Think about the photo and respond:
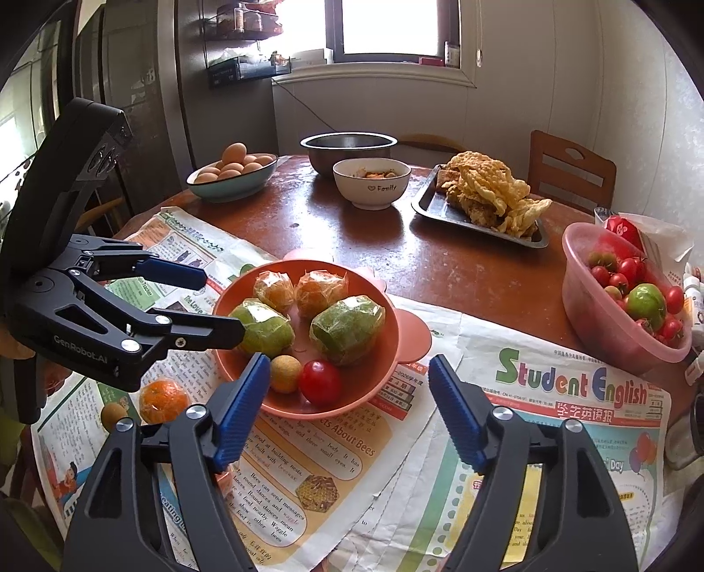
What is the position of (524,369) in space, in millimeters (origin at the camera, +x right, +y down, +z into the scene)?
(141, 63, 176)

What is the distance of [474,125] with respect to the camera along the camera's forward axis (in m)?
0.893

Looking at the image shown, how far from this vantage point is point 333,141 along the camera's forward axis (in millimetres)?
532

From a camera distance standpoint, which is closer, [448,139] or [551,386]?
[551,386]

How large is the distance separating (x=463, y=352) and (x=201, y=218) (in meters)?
0.429

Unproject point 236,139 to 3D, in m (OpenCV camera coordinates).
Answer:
(-0.446, -0.604, 0.893)

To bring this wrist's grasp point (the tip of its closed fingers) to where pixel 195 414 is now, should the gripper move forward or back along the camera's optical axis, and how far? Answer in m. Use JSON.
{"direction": "back", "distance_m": 0.061}

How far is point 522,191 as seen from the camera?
310 millimetres

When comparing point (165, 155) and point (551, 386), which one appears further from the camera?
point (165, 155)

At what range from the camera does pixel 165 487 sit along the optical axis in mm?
114

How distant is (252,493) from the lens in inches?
4.84

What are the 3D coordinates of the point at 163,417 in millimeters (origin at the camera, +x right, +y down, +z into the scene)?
(-117, 80, 127)

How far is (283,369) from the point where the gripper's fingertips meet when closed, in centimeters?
5.6

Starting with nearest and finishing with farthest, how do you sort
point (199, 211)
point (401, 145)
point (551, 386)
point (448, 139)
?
1. point (551, 386)
2. point (199, 211)
3. point (448, 139)
4. point (401, 145)

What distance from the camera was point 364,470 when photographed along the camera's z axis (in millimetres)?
137

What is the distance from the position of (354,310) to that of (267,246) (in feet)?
0.622

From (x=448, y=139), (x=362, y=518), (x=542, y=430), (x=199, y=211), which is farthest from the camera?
(x=448, y=139)

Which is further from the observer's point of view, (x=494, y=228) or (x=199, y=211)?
(x=199, y=211)

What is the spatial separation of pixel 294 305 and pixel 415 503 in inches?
7.06

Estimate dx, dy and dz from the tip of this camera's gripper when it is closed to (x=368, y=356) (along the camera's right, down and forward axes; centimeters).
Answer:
(1.3, 0.9, 5.6)

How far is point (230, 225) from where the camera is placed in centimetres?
36.8

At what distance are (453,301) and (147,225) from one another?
51.3cm

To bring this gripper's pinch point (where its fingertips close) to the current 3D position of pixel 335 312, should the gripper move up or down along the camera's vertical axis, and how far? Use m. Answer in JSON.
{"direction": "up", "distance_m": 0.023}

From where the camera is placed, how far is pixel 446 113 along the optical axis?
2.968 feet

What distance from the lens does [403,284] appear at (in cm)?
26.2

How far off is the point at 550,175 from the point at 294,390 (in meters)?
1.079

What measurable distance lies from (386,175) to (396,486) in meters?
0.403
